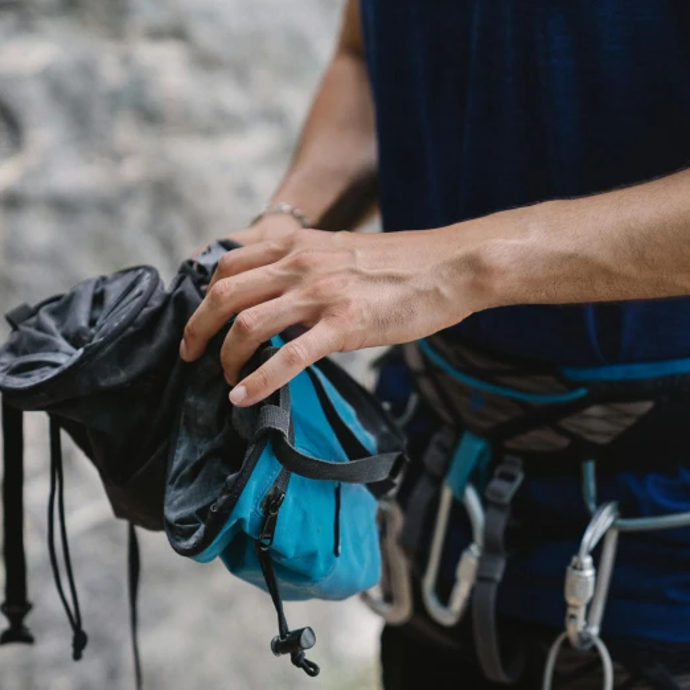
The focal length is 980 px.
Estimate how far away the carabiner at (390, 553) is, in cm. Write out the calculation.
Edges: (382, 501), (388, 624)
True size ≈ 16.4 cm
Size in pixels = sqrt((388 - 382)^2 + (624 - 501)^2) = 123 px
Depth = focal length * true size / size in pixels = 980 * 16.4 / 123 = 130.7 cm
